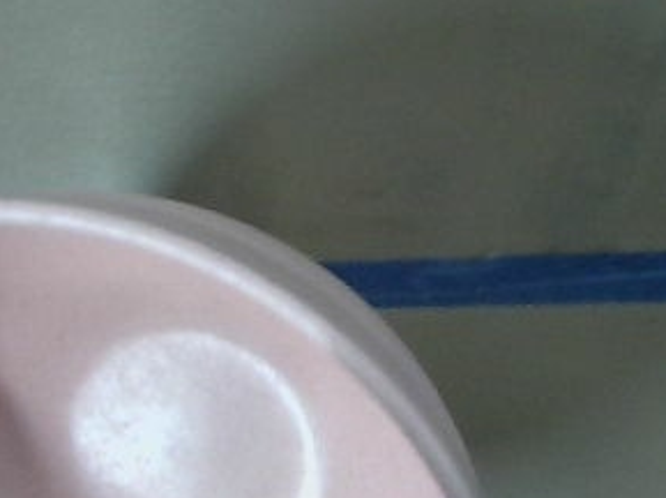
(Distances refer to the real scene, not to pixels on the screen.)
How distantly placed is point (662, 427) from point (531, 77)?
0.232 ft

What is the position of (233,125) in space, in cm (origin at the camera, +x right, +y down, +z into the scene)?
(-1.9, -2.4, 20.5)

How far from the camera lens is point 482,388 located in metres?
0.207

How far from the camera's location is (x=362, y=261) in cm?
20.6

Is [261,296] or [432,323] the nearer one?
[261,296]

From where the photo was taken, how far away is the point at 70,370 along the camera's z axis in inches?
7.45

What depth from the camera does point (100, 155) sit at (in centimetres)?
21.4

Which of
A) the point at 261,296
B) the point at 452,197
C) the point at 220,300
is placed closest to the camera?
the point at 261,296

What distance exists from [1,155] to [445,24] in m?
0.094

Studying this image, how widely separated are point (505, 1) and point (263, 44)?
46 mm

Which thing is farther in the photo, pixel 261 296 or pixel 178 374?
pixel 178 374

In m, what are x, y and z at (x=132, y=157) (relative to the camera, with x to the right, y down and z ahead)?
(-0.039, -0.018, 0.213)

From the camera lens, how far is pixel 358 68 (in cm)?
19.6

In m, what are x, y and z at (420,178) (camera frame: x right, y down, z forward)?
(0.016, -0.013, 0.199)

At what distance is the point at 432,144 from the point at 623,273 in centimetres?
4.2

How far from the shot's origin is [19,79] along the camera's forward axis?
8.42 inches

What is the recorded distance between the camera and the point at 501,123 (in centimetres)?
19.2

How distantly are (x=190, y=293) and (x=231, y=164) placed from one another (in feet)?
0.127

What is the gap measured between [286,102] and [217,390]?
0.055 metres

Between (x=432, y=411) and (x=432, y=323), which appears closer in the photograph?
(x=432, y=411)

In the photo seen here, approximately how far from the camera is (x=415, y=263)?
0.204 m

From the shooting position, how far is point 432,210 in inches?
7.87

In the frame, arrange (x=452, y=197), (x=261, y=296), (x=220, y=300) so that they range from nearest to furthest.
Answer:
(x=261, y=296)
(x=220, y=300)
(x=452, y=197)
